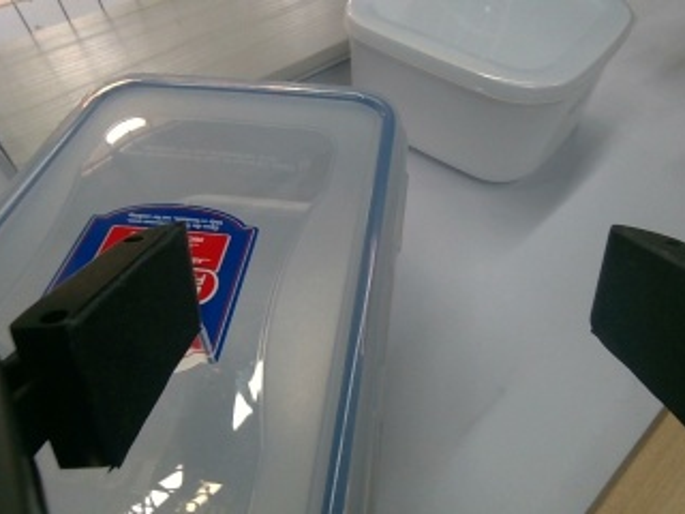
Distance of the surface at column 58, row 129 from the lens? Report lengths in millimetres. 168 mm
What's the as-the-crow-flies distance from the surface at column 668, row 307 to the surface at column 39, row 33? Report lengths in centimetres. 39.1 cm
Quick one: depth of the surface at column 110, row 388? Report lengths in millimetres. 69 mm
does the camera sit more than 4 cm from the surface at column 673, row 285 yes
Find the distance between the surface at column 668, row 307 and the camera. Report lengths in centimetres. 7.4 cm
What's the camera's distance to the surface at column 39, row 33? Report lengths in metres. 0.321 m
